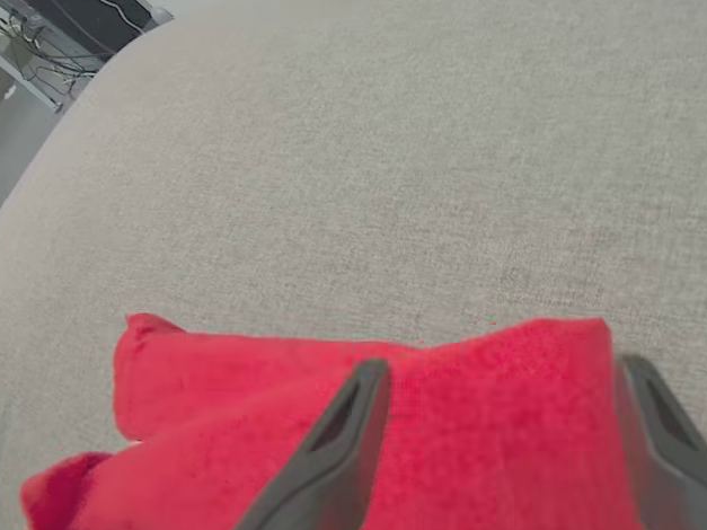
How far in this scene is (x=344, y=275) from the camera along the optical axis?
0.814 ft

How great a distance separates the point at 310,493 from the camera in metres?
0.077

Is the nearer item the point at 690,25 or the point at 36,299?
the point at 690,25

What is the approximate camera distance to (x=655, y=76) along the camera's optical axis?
198 mm

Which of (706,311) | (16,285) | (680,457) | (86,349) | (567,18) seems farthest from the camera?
(16,285)

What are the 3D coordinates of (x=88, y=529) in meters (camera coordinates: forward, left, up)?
(0.195, 0.081, -0.083)

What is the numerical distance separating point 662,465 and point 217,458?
0.428 ft

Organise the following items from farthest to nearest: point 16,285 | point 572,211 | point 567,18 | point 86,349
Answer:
point 16,285
point 86,349
point 567,18
point 572,211

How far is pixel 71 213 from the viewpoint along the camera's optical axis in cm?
48.9

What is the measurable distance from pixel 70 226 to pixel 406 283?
13.22 inches

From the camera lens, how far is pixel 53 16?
1468 millimetres

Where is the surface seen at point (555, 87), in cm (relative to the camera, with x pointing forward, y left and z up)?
(22.7, -8.5, 7.6)

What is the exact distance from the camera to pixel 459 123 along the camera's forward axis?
252 millimetres

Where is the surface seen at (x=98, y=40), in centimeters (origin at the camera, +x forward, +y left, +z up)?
(150.4, 59.0, 53.4)

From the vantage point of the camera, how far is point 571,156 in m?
0.202

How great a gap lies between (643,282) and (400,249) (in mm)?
102

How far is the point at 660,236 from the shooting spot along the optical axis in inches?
6.47

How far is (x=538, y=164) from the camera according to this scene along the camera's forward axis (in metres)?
0.211

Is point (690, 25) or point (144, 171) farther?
point (144, 171)

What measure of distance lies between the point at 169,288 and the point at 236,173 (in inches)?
2.94

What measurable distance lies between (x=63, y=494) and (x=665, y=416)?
0.642ft

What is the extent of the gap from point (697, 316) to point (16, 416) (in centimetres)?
39.3

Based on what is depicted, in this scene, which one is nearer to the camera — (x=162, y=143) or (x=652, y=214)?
(x=652, y=214)
